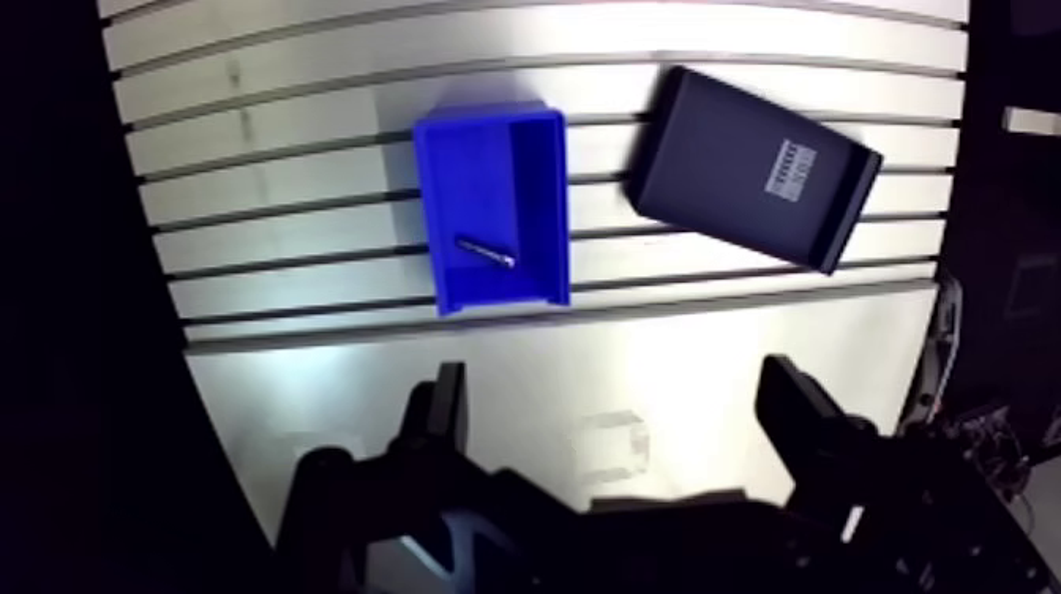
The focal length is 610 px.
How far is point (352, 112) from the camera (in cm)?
45.7
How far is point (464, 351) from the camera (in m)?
0.55
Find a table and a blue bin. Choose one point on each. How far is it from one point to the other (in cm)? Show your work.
Table: at (316, 191), depth ≈ 48.5 cm
Blue bin: at (558, 207), depth ≈ 43.1 cm
Difference in the image plane ≈ 19.8 cm
Depth difference = 48.5 − 43.1 = 5.4 cm
Distance = √(difference in the image plane² + depth difference²) = √(19.8² + 5.4²) = 20.5 cm
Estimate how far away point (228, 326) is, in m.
0.55
